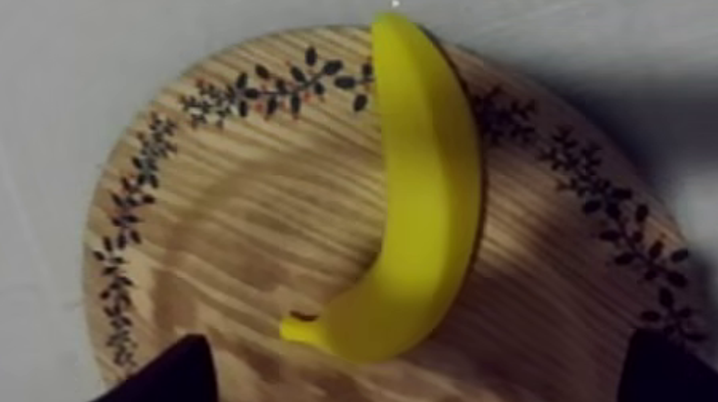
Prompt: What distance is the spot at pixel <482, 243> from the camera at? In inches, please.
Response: ~9.6in

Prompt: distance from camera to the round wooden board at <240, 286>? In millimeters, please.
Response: ~293mm

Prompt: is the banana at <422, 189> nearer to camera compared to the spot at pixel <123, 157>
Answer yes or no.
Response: yes

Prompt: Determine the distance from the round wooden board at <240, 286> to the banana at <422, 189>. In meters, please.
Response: ~0.117m

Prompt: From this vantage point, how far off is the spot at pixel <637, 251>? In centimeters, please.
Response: ~21.6cm

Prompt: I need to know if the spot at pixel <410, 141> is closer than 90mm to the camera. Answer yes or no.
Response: no

